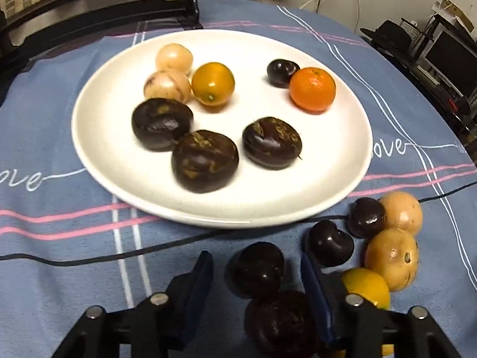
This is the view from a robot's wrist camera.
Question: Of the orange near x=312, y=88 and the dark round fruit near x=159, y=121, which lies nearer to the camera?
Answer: the dark round fruit

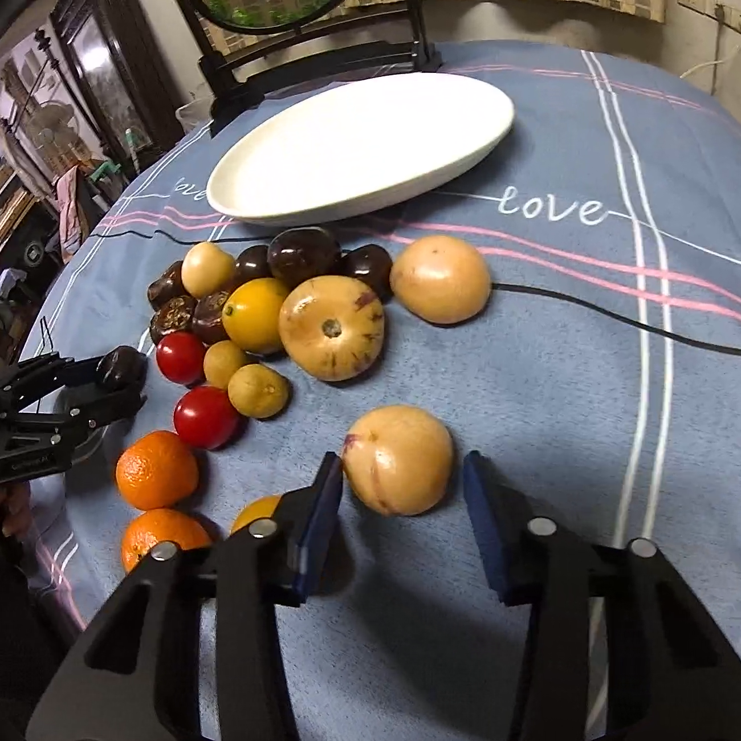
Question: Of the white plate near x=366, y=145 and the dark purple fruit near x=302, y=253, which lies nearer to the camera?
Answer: the dark purple fruit

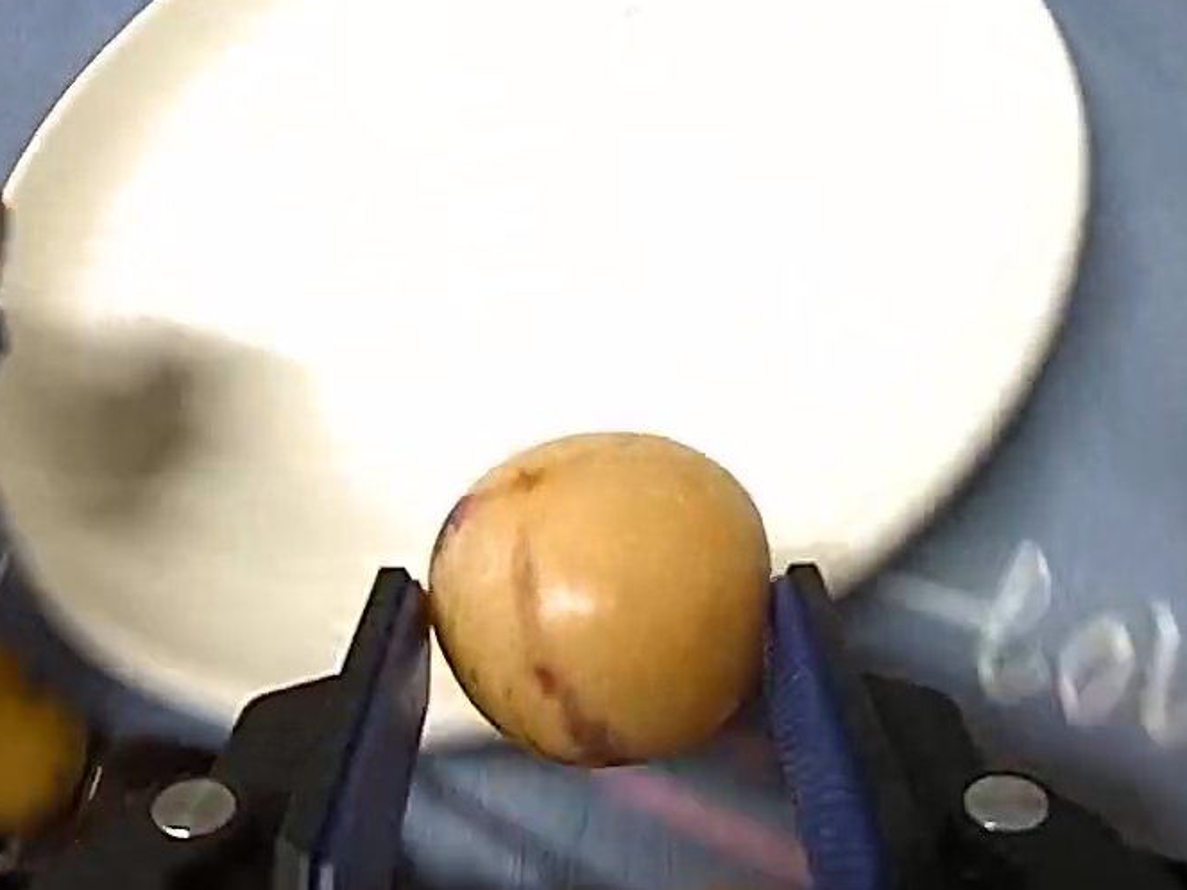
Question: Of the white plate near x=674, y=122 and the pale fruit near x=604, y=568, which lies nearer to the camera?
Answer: the pale fruit

